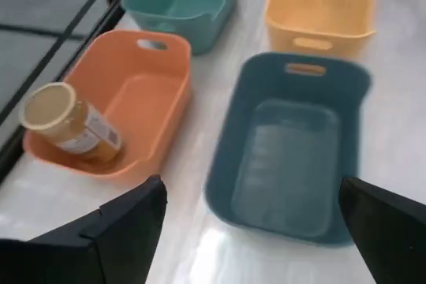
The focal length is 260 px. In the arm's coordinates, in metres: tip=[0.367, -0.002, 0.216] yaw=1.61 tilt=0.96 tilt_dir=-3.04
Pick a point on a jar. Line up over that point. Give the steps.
Jar: pixel (67, 121)
Where the gripper would land: (254, 268)
Offset right in the picture ≈ -0.177 m
Offset up in the picture ≈ 0.113 m
Picture right, in the arm's axes = (cos(yaw), sin(yaw)) = (cos(1.61), sin(1.61)) = (-0.039, 0.999)
Picture up, in the arm's axes = (-sin(yaw), cos(yaw)) = (-0.999, -0.039)
Move = offset right × picture right + offset up × picture up = -0.177 × (-0.039, 0.999) + 0.113 × (-0.999, -0.039) = (-0.106, -0.181) m
New position = tip + move = (0.367, -0.002) + (-0.106, -0.181) = (0.261, -0.183) m
Length of the move = √((-0.106)² + (-0.181)²) = 0.210 m
Already lined up (within 0.02 m)? 0.210 ≥ 0.02, so no
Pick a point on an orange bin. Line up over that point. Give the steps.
Orange bin: pixel (157, 90)
Where the gripper would land: (254, 268)
Offset right in the picture ≈ -0.136 m
Offset up in the picture ≈ 0.246 m
Picture right, in the arm's axes = (cos(yaw), sin(yaw)) = (cos(1.61), sin(1.61)) = (-0.039, 0.999)
Picture up, in the arm's axes = (-sin(yaw), cos(yaw)) = (-0.999, -0.039)
Move = offset right × picture right + offset up × picture up = -0.136 × (-0.039, 0.999) + 0.246 × (-0.999, -0.039) = (-0.240, -0.145) m
New position = tip + move = (0.367, -0.002) + (-0.240, -0.145) = (0.127, -0.147) m
Length of the move = √((-0.240)² + (-0.145)²) = 0.280 m
Already lined up (within 0.02 m)? 0.280 ≥ 0.02, so no
